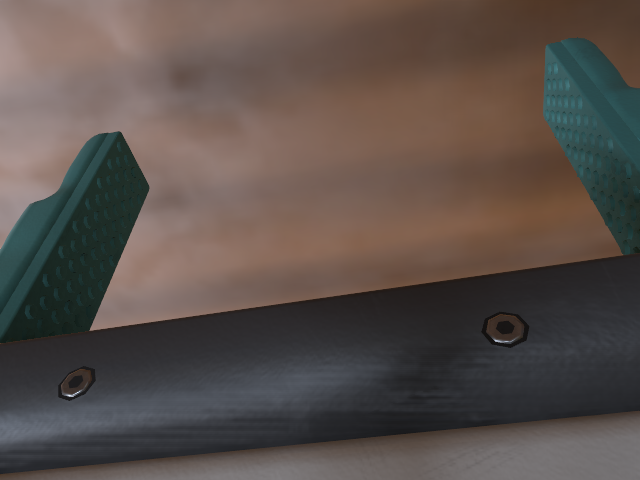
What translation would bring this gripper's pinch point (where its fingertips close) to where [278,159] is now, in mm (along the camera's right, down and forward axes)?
(-16, 5, 37)

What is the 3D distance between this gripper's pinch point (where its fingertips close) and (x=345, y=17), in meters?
0.032

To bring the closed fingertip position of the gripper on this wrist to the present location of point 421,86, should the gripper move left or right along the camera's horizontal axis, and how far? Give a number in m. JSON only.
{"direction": "right", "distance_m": 0.029}

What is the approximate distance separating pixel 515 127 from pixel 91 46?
0.131 meters

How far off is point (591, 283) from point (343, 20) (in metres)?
0.118

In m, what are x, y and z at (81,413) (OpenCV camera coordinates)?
(-0.027, 0.020, 0.064)

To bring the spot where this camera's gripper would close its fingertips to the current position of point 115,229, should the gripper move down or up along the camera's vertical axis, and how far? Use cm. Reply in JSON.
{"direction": "down", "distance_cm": 2.9}

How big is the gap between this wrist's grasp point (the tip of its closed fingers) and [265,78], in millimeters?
31

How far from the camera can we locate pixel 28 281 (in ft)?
0.356

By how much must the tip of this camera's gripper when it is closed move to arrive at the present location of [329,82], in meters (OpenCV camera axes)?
(0.001, -0.016, 0.019)

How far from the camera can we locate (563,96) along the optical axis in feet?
0.410

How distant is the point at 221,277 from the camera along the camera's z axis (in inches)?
8.82

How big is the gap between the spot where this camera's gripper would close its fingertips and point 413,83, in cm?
3.6

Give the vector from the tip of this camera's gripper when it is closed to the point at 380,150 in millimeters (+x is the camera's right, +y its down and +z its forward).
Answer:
(18, 2, 34)

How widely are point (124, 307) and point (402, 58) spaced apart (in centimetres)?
15.4

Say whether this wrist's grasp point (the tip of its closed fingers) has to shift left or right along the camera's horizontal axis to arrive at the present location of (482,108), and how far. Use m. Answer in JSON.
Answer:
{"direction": "right", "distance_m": 0.048}

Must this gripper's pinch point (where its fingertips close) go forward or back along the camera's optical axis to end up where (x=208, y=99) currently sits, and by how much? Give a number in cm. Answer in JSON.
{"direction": "forward", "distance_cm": 2.3}

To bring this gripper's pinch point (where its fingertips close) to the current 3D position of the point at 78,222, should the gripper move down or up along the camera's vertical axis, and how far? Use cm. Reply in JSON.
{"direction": "down", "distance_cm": 2.8}

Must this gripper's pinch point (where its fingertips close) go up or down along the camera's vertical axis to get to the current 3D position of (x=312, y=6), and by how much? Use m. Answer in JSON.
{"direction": "up", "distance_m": 0.033}

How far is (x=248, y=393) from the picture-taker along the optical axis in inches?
2.39
